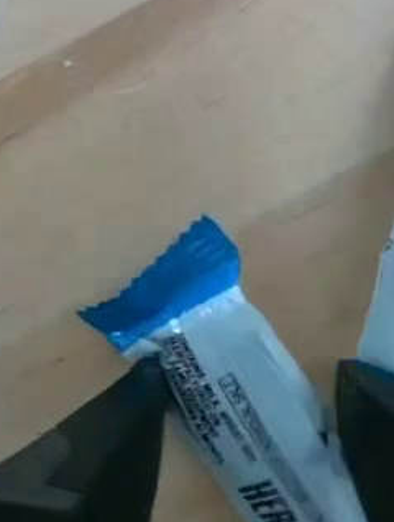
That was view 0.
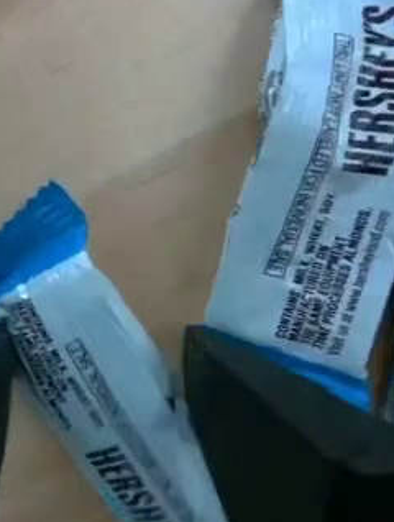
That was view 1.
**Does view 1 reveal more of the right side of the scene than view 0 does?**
Yes.

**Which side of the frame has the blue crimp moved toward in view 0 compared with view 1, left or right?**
Right.

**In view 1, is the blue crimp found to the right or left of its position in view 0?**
Left.

